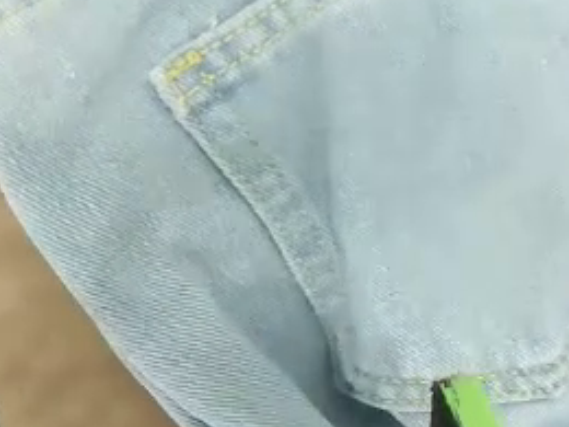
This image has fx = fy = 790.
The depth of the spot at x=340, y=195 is 0.19 m.
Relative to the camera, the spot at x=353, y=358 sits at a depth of 0.19 m.
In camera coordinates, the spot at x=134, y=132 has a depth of 0.18 m.
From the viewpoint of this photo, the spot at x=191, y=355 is 0.18 m away.
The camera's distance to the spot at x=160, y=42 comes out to 0.18 m.
